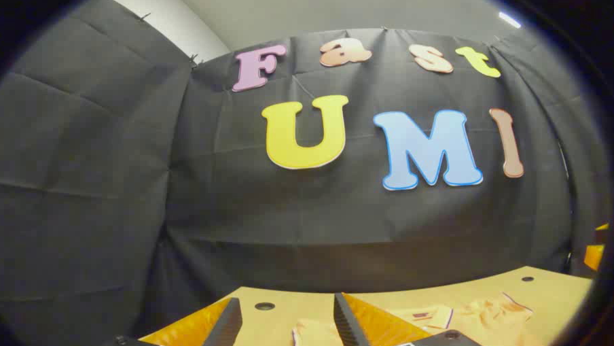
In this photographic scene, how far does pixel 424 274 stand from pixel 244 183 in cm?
76.9

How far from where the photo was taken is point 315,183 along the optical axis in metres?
0.771

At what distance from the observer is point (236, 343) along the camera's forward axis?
276mm

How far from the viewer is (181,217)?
79.1cm

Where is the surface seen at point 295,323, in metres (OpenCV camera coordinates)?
(-0.017, 0.388, 0.385)

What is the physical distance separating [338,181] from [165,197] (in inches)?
29.16

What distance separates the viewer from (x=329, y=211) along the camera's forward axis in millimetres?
731

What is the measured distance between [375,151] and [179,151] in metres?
0.842

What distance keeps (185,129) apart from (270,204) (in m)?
0.609

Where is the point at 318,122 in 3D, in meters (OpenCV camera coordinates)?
(0.048, -0.236, 0.864)

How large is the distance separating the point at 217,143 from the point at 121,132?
1.427ft

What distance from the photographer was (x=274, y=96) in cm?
92.7

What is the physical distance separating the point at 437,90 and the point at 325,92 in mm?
503

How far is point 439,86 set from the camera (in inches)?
30.00

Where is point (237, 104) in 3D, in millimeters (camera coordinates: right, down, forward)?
(-314, -375, 940)

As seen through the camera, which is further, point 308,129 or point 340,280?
point 308,129

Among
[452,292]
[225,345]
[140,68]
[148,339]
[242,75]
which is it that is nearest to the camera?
[148,339]

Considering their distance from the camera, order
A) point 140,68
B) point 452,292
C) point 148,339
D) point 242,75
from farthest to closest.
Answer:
point 242,75
point 140,68
point 452,292
point 148,339

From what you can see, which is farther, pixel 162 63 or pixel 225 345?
pixel 162 63

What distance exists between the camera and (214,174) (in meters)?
0.842

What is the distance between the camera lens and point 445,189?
640mm

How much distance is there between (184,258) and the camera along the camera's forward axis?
0.747 meters

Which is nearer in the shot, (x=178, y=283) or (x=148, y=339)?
(x=148, y=339)
